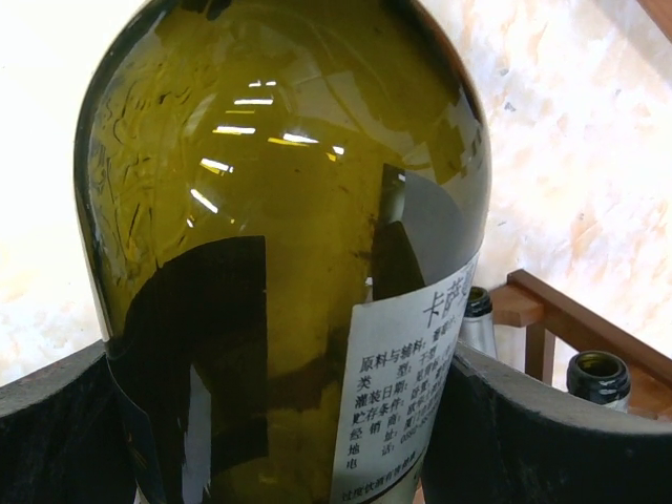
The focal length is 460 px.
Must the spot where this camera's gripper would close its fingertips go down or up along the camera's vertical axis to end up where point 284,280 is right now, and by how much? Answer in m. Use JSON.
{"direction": "up", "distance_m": 0.017}

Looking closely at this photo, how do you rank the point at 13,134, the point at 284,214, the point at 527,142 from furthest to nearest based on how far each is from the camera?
the point at 527,142 → the point at 13,134 → the point at 284,214

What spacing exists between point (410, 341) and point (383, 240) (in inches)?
0.67

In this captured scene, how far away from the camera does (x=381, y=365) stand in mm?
71

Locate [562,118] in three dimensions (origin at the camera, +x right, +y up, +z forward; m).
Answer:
(0.169, 0.100, 0.355)

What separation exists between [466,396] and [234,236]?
0.191ft

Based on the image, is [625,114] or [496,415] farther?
[625,114]

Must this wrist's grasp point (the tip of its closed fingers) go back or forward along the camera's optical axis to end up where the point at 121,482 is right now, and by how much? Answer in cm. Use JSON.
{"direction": "back", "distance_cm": 5.0}

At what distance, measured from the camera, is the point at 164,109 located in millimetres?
66

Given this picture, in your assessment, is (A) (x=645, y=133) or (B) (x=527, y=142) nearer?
(B) (x=527, y=142)

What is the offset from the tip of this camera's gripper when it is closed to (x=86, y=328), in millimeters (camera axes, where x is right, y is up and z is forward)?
(-145, -28, 133)

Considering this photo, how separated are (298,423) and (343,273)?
0.026 m

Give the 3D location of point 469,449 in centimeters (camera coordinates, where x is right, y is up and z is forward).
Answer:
(2.6, -3.9, 9.1)

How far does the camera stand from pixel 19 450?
0.060m

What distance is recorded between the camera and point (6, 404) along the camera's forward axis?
0.223 ft

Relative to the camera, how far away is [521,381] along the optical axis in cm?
9.2

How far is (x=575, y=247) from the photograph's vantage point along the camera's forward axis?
1.380ft

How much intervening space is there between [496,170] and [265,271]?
1.053ft

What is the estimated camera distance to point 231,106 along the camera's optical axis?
0.214 feet

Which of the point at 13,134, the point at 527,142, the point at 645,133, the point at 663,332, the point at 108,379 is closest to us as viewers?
the point at 108,379

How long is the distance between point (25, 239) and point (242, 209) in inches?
9.71

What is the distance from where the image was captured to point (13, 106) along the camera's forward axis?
219 millimetres

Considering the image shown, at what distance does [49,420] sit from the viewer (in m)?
0.069

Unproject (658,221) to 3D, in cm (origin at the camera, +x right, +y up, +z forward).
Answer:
(30.0, 2.9, 44.7)

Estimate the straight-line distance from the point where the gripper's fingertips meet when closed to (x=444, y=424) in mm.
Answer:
63
